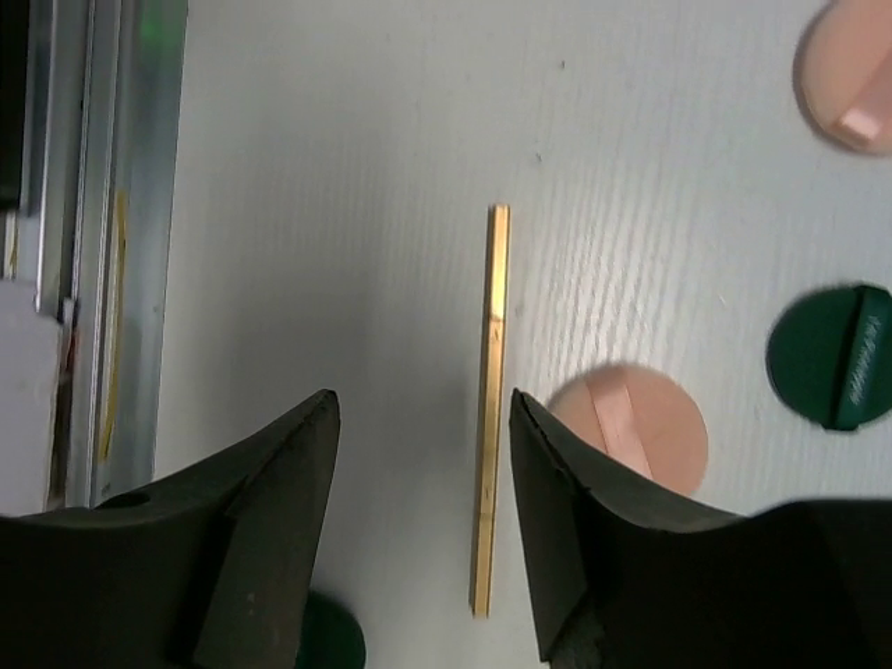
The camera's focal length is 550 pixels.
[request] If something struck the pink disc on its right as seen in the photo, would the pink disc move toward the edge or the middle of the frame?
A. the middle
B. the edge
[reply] A
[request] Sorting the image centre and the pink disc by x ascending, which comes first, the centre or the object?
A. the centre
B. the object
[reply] A
